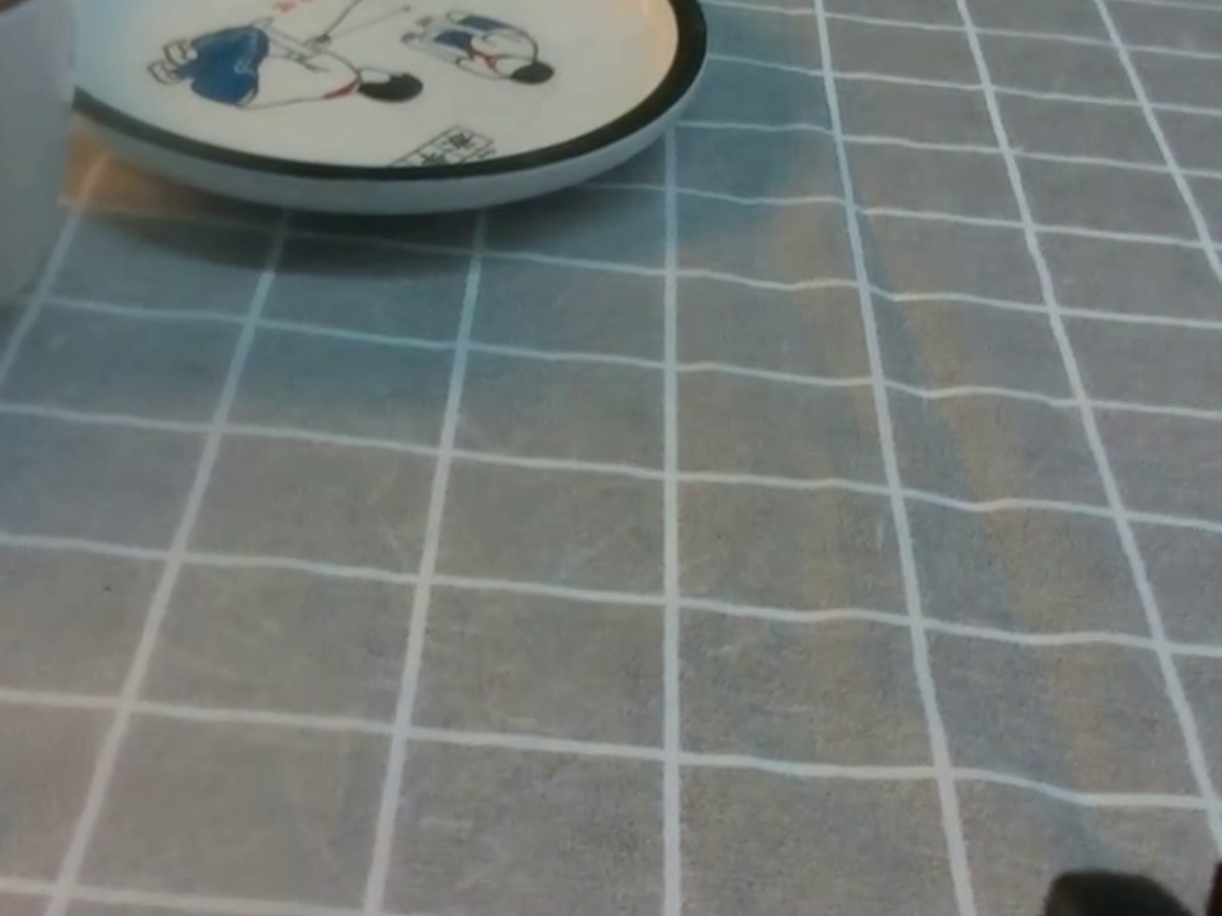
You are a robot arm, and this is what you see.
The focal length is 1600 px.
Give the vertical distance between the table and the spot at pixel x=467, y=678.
Around 0 mm.

